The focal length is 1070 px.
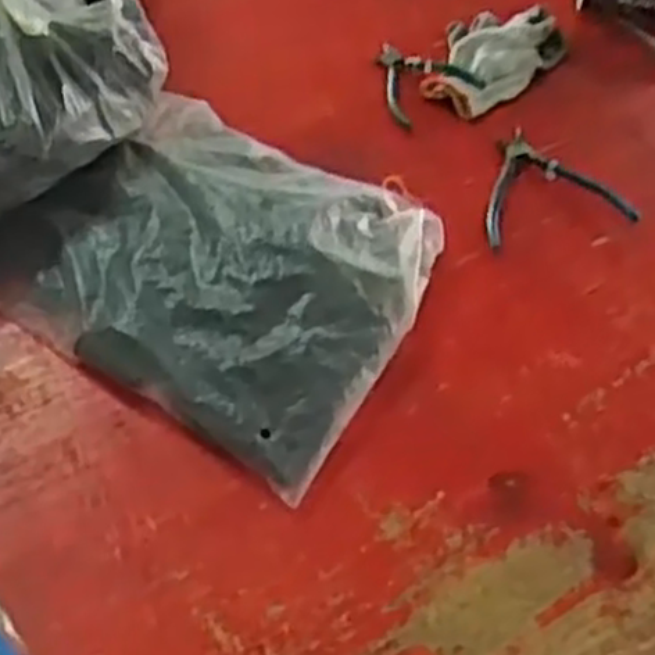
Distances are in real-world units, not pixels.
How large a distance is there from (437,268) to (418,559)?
0.845 ft

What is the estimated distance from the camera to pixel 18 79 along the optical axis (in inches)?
32.58

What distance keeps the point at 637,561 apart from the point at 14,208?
21.89 inches

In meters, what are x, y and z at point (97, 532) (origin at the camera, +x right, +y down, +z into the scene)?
(-0.162, 0.145, 0.747)

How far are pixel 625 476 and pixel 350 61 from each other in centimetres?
50.7

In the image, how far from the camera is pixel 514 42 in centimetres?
105.2

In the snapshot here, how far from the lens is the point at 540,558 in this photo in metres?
0.76

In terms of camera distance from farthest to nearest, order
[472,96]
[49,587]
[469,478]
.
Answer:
[472,96]
[469,478]
[49,587]

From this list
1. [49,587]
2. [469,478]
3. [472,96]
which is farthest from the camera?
[472,96]

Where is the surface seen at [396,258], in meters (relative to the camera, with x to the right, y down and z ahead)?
(0.054, -0.055, 0.856)

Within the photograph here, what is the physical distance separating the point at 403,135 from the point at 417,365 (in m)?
0.27

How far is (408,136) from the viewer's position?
1016 millimetres

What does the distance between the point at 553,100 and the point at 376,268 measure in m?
0.31

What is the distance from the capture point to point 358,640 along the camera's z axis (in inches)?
28.17

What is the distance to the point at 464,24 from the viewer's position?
1.08m

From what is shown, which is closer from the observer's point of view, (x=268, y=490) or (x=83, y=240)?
(x=268, y=490)

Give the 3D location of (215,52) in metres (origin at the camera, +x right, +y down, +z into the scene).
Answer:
(-0.115, -0.283, 1.088)

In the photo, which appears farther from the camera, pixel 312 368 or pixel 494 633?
pixel 312 368

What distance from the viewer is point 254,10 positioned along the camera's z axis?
112.3 centimetres

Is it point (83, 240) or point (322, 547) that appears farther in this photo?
point (83, 240)

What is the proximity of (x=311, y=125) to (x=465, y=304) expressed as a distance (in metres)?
0.27

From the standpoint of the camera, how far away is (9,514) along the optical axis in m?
0.74

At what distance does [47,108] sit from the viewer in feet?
2.74
